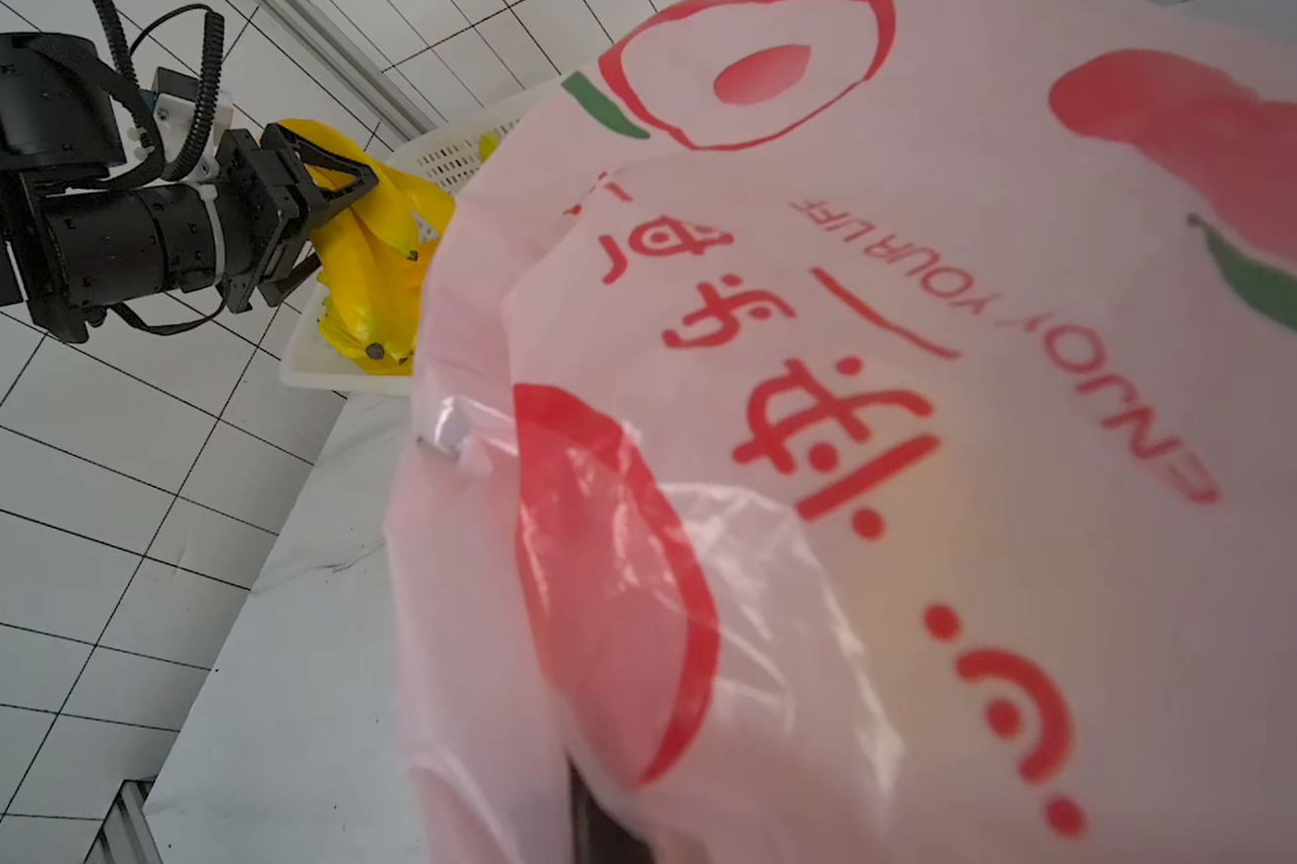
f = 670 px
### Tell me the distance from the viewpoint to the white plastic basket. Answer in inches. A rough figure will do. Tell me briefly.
Estimated at 26 inches.

